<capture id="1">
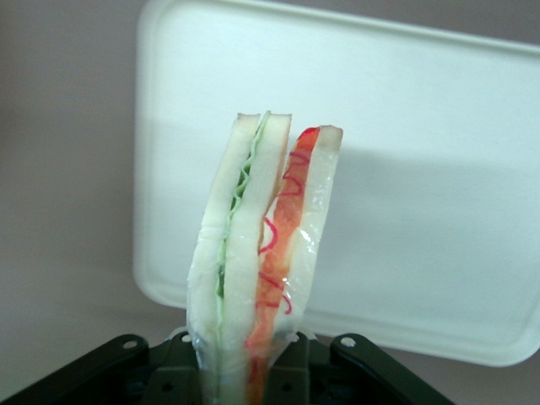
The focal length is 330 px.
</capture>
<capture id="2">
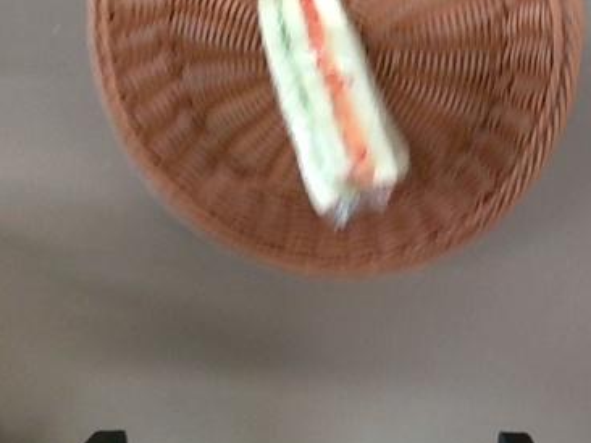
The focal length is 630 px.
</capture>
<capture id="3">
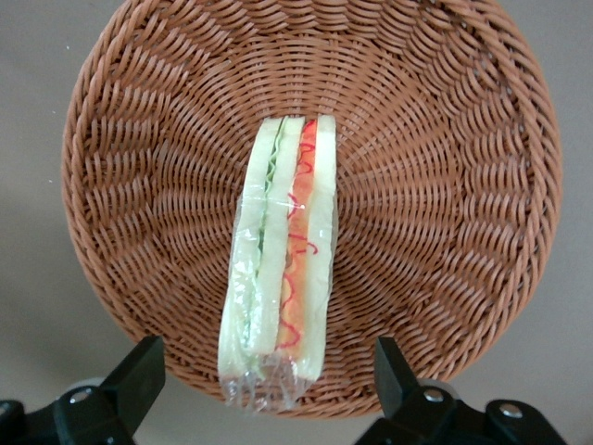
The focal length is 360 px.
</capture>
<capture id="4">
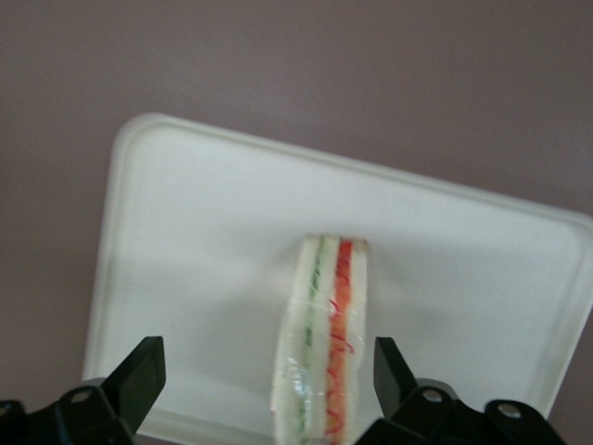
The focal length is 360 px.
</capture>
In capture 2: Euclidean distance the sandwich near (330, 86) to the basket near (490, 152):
129 mm
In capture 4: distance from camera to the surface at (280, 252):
284 mm
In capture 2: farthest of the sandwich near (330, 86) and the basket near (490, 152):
the basket
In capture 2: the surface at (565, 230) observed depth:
450 mm
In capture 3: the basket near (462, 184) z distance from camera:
243 mm
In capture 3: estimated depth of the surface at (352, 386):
254 mm
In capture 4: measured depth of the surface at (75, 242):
294 mm
